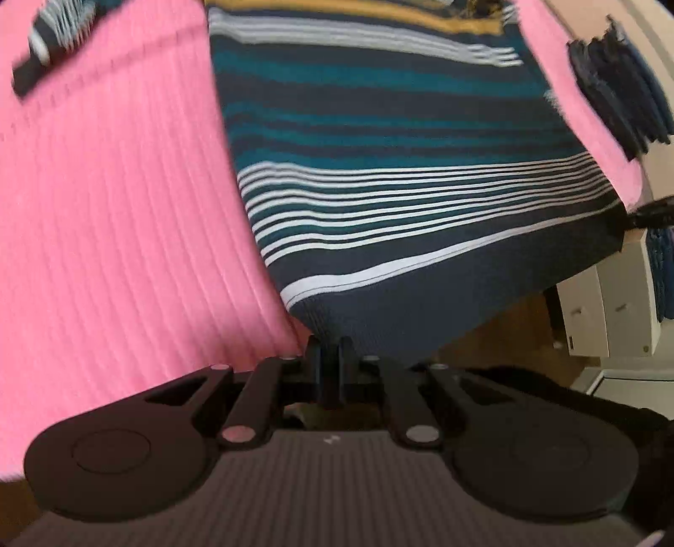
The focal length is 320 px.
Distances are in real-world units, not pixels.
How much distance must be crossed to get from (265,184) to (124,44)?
21.7 centimetres

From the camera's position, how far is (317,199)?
7.67 inches

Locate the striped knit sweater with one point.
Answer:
[379, 147]

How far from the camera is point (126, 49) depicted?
7.27 inches

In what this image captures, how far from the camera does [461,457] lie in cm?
4.9

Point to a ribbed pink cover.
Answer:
(105,211)

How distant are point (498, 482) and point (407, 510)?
0.058ft

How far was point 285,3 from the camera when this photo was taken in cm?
22.9

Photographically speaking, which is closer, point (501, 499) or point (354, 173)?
point (501, 499)

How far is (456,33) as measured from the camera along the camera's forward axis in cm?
29.5

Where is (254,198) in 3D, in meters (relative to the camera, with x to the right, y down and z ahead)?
(-0.049, -0.043, 0.191)

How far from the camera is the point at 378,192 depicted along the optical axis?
0.686 ft

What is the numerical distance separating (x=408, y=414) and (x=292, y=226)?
141 millimetres

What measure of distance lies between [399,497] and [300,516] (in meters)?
0.017

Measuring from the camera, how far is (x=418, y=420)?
2.51 inches

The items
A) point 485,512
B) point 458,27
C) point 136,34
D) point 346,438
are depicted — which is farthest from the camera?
point 458,27

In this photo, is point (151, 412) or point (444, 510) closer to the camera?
point (444, 510)

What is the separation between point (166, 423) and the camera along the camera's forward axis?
0.188ft

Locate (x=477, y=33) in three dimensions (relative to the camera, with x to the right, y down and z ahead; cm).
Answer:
(20.8, -33.0, 30.9)
